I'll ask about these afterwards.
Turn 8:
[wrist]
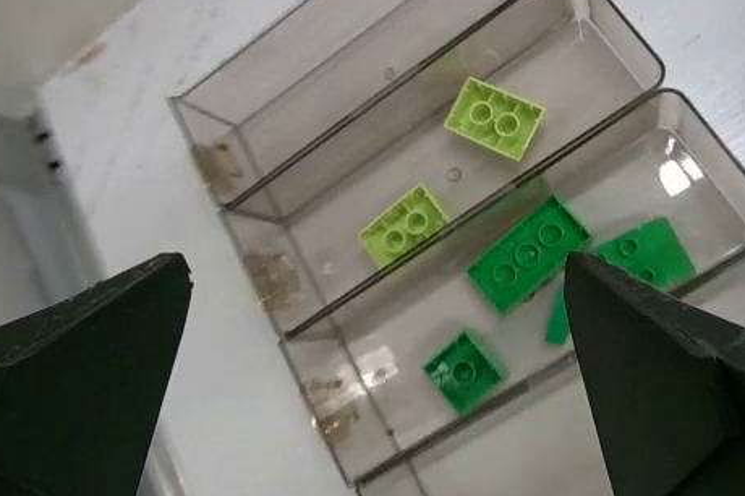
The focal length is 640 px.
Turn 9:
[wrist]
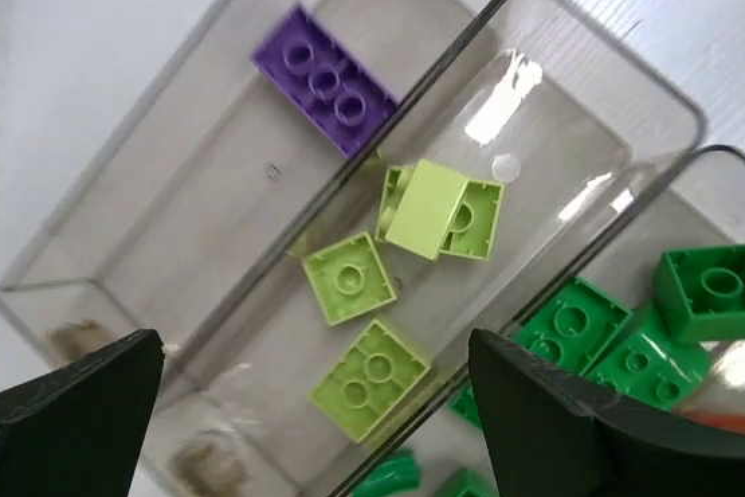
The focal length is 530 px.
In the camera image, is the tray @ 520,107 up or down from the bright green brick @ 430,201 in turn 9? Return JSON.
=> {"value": "up"}
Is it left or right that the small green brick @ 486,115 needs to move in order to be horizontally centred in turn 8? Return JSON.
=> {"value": "left"}
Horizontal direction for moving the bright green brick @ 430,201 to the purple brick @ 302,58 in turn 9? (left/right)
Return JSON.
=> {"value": "left"}
